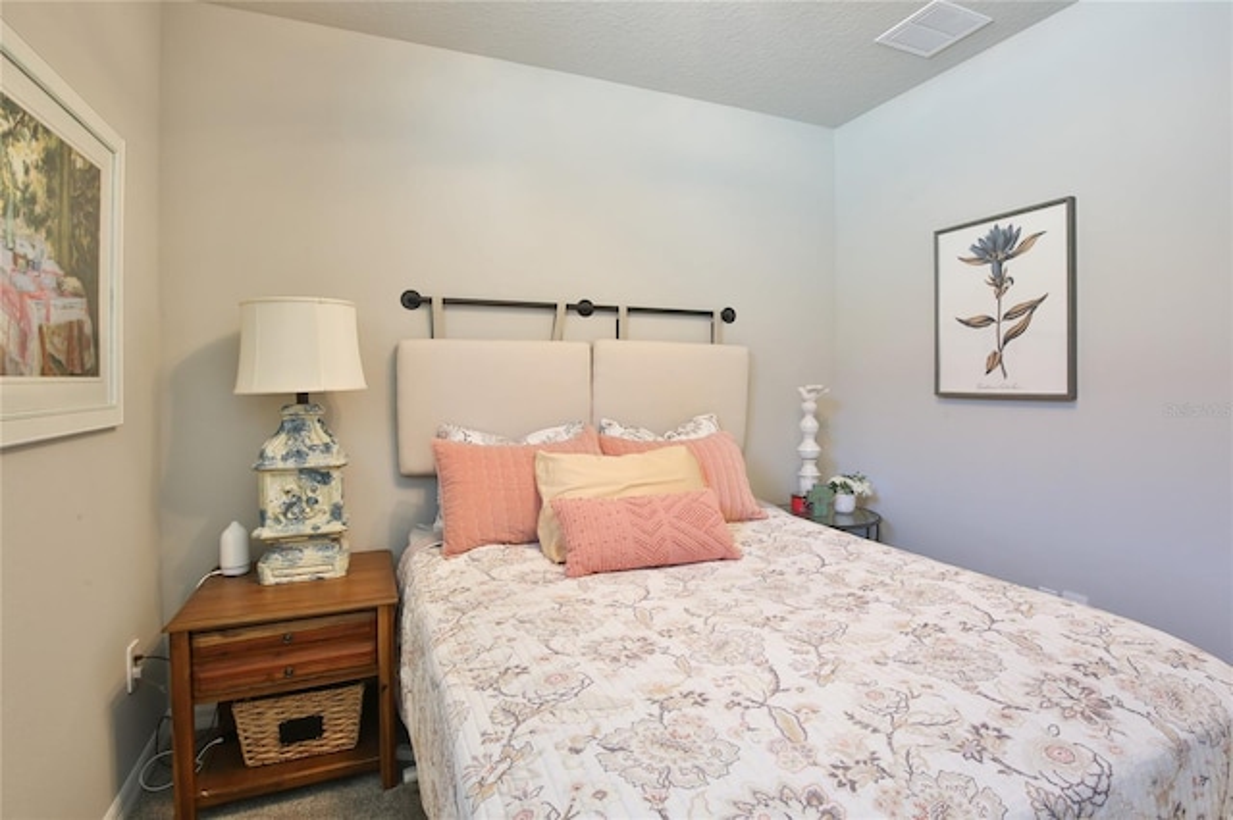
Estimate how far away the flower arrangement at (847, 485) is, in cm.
278.3
